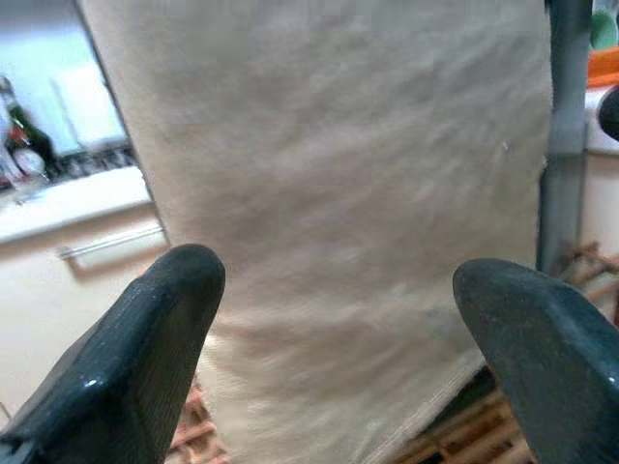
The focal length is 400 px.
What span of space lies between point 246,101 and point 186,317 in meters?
0.126

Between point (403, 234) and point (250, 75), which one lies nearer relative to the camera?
point (250, 75)

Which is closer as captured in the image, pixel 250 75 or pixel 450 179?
pixel 250 75

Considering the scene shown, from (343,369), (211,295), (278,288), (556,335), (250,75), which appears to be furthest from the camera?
(343,369)

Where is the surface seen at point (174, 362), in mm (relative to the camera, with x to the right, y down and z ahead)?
(-26, 23, 72)

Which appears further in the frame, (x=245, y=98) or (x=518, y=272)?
(x=245, y=98)

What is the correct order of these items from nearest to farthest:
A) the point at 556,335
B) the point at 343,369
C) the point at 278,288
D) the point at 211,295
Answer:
1. the point at 556,335
2. the point at 211,295
3. the point at 278,288
4. the point at 343,369

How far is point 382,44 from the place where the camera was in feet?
0.647

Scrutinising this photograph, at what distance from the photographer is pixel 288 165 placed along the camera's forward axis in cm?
19.1

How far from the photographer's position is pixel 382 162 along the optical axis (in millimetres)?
215

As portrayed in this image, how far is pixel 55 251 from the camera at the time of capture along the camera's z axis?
2.228 ft

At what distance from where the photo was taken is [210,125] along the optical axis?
0.573 feet

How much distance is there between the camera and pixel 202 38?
0.162 metres

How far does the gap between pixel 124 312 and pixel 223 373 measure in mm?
170

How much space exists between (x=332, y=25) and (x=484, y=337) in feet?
0.510

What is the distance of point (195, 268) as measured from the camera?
0.281ft

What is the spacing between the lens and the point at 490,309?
0.283 ft

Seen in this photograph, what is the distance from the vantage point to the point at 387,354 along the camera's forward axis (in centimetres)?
26.2

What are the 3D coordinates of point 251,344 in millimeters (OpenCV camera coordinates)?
(-34, 60, 214)

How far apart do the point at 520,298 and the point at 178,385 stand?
2.68 inches

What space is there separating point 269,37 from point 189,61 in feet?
0.121

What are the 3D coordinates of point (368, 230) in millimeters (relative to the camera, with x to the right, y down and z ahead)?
(31, -3, 225)

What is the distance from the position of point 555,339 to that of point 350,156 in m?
0.153
